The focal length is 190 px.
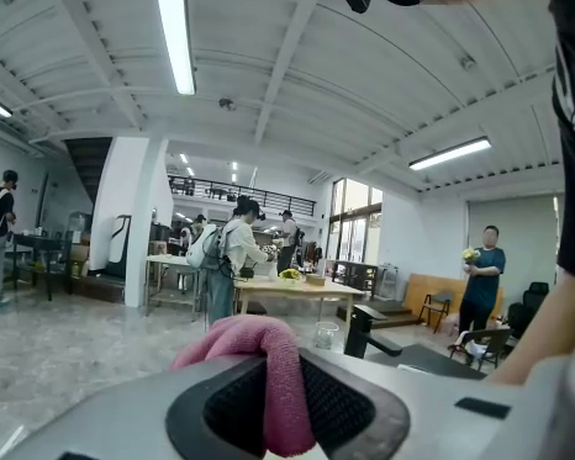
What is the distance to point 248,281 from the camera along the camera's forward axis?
5.637 ft

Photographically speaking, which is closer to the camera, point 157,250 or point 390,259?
point 157,250

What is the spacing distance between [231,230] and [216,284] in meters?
0.489

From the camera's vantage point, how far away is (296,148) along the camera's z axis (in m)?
3.081

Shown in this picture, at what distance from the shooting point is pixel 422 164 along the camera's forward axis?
7.543ft

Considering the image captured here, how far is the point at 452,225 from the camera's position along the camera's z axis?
3.127m

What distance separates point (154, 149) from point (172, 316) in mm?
2476

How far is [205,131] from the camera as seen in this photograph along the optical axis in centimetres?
267.0

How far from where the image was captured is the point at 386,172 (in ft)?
11.382

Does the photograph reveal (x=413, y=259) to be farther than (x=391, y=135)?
Yes

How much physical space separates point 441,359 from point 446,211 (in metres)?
4.068

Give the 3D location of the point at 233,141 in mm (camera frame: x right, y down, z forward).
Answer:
(-833, -1428, 2797)

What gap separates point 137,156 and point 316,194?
4.534m

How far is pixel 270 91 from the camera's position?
1.836 metres

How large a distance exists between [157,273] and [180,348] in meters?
1.663

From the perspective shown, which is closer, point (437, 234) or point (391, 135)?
point (391, 135)

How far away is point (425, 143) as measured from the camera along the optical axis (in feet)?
7.656

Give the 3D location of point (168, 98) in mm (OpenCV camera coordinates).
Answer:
(-1578, -1862, 2039)

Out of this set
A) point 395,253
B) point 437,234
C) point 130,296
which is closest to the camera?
point 130,296

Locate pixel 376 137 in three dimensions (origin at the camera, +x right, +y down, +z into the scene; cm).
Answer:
(132.3, -140.5, 254.8)

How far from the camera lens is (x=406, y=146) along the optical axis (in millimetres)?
2385

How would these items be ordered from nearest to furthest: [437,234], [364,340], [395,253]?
[364,340] → [437,234] → [395,253]

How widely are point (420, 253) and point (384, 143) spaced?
2598mm
